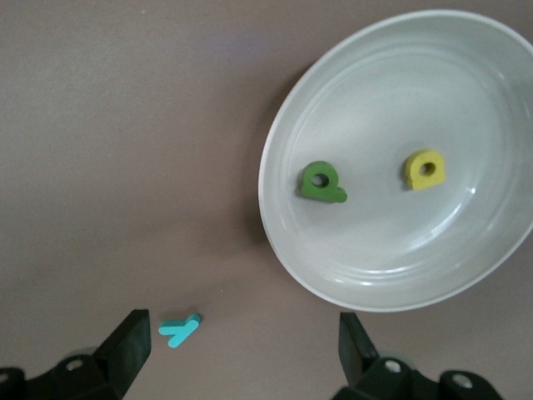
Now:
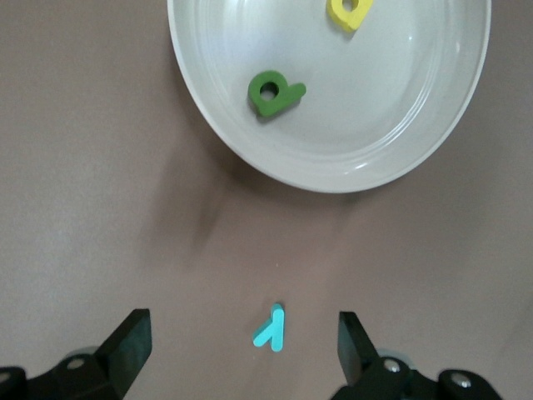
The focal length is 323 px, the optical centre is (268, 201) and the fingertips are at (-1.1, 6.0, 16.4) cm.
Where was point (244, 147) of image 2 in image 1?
[268, 202]
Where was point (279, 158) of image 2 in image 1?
[286, 229]
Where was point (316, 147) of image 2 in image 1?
[318, 240]
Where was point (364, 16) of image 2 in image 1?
[428, 186]
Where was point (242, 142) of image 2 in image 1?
[270, 198]
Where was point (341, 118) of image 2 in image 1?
[352, 236]
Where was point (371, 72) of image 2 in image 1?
[398, 223]
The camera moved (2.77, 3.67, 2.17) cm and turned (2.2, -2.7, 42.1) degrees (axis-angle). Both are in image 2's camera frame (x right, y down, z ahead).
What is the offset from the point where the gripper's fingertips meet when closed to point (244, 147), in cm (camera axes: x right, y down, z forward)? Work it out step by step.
Same point in image 1: (268, 202)
Lens distortion: small
With the camera's turn undone = (268, 202) rotated by (-2.2, 2.7, -42.1) degrees = (287, 208)
Parallax in y = 208 - 147 = 61 px
Pixels from centre = 208 - 201 = 7 px
Depth = (focal length × move down - pixels from centre × move ahead) / parallax = (323 × 3.67 - 7 × 2.17) / 61 = (1185.41 - 15.19) / 61 = 1170.22 / 61 = 19.2 cm
Right of the camera = (x - centre x) × depth / focal length = (244 - 268) × 19.2 / 323 = -1.4 cm
Down from the camera = (y - centre y) × depth / focal length = (147 - 201) × 19.2 / 323 = -3.2 cm
From the fingertips = (right, down, depth) - fingertips = (-1.4, -3.2, 19.2) - (-1.1, 6.0, 16.4) = (-0.3, -9.2, 2.8) cm
Between the fingers? no
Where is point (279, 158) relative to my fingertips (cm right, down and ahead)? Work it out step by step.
Same point in image 1: (286, 229)
Lens distortion: small
With the camera's turn undone = (286, 229) rotated by (-2.2, 2.7, -42.1) degrees = (319, 216)
Parallax in y = 216 - 158 = 58 px
Pixels from centre = 216 - 201 = 15 px
Depth = (focal length × move down - pixels from centre × move ahead) / parallax = (323 × 3.67 - 15 × 2.17) / 58 = (1185.41 - 32.55) / 58 = 1152.86 / 58 = 19.9 cm
Right of the camera = (x - centre x) × depth / focal length = (279 - 268) × 19.9 / 323 = 0.7 cm
Down from the camera = (y - centre y) × depth / focal length = (158 - 201) × 19.9 / 323 = -2.6 cm
From the fingertips = (right, down, depth) - fingertips = (0.7, -2.6, 19.9) - (-1.1, 6.0, 16.4) = (1.8, -8.6, 3.5) cm
Between the fingers? no
